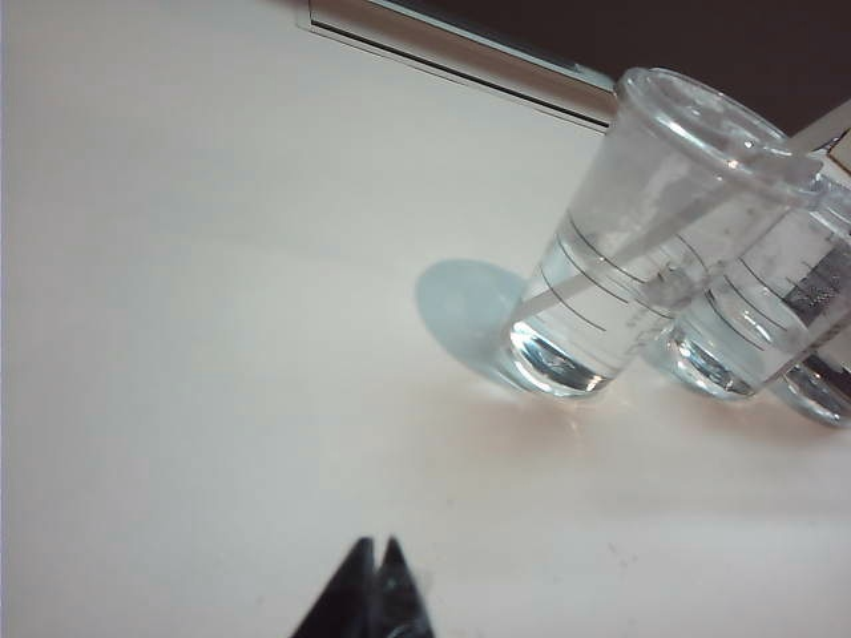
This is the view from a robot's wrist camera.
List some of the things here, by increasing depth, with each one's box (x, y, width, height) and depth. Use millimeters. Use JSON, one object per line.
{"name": "clear plastic measuring cup", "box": [507, 69, 312, 327], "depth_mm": 234}
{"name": "clear plastic measuring cup", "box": [666, 178, 185, 221], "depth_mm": 332}
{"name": "clear plastic measuring cup", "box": [777, 328, 74, 100], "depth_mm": 407}

